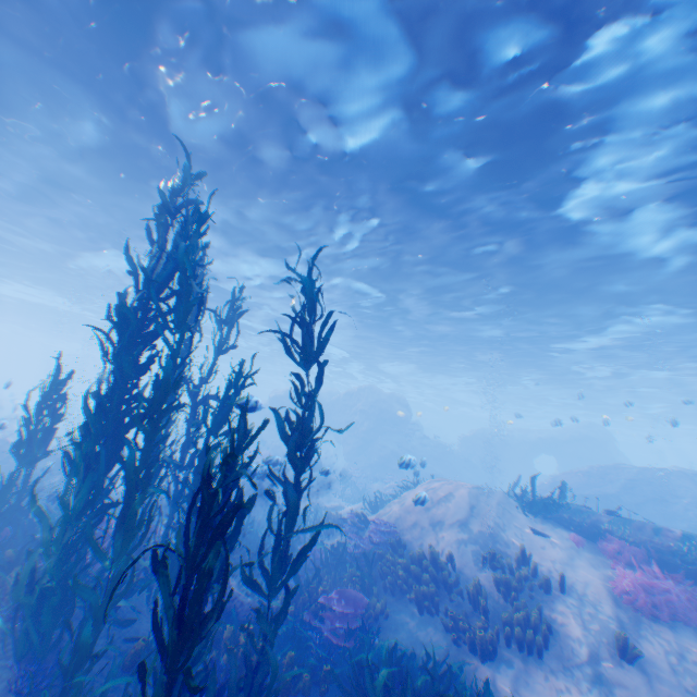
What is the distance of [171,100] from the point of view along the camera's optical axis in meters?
9.80

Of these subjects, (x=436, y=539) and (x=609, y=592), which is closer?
(x=609, y=592)

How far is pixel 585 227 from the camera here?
39.6 ft

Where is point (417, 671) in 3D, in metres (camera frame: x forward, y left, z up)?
(6.97, -1.38, -6.46)

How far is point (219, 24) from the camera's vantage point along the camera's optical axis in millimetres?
7734

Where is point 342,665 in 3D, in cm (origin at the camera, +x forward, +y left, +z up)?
(664, 11, -605)

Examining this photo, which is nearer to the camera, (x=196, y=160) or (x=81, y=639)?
(x=81, y=639)

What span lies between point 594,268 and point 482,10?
11.1 m

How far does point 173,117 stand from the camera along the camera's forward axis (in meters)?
10.3

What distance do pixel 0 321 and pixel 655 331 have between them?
7021 cm

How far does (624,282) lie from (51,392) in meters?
20.0

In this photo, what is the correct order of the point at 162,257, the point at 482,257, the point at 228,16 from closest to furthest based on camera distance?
1. the point at 162,257
2. the point at 228,16
3. the point at 482,257

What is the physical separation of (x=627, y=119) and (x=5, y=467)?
23093mm

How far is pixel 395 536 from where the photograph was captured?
10.7 m

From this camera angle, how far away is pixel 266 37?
7840mm

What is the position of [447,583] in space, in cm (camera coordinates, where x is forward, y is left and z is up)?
(890, -252, -599)

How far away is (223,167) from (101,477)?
10.7 m

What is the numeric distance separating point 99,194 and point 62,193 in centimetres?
191

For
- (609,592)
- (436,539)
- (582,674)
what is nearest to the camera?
(582,674)

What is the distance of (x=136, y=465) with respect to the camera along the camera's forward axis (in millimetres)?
4949

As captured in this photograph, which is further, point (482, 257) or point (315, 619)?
point (482, 257)

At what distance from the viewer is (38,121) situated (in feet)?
37.2

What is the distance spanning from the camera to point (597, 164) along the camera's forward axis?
9.65 m
